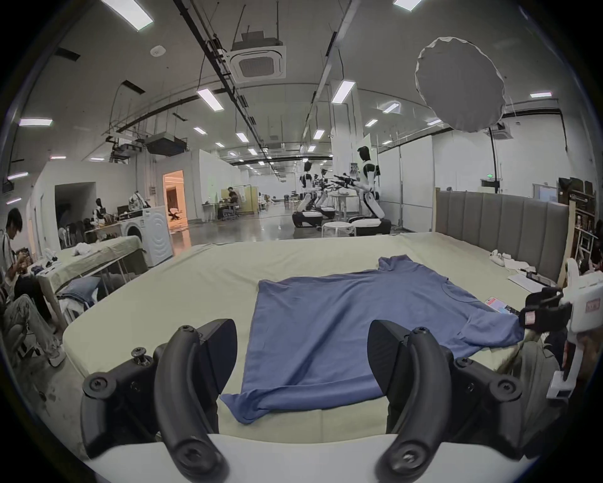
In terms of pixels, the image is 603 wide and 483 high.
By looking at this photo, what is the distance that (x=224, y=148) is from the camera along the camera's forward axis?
7557mm

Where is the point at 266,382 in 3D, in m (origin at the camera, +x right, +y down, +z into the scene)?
(-0.058, 0.230, 0.231)

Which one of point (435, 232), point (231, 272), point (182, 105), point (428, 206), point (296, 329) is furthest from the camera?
point (182, 105)

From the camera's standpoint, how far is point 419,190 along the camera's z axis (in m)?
2.721

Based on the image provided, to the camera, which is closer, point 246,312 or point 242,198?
point 246,312

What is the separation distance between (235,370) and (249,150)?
30.315ft

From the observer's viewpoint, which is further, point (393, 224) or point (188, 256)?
point (393, 224)

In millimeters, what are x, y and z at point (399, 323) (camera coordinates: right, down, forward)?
(230, 190, 351)

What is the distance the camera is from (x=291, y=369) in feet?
0.827

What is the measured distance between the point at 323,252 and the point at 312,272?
26.4cm

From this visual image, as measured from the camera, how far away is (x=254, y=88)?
16.612 feet

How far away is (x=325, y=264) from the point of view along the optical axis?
750 millimetres

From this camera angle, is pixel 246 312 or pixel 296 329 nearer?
pixel 296 329

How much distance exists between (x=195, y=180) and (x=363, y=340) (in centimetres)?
793.2

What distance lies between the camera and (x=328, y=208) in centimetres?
545.4

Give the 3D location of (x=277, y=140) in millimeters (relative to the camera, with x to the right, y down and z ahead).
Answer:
(-1208, -5145, 8050)

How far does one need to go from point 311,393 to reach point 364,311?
0.259m

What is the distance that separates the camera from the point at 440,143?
20.095ft

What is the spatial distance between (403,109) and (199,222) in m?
10.625

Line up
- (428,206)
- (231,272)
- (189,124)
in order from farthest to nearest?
(189,124)
(428,206)
(231,272)

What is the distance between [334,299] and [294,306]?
115 mm

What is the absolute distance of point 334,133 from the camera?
5804 millimetres

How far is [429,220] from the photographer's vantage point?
2548mm
